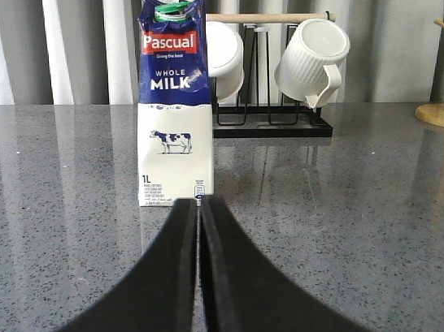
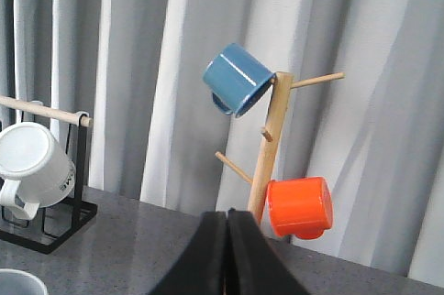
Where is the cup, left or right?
left
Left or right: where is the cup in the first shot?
right
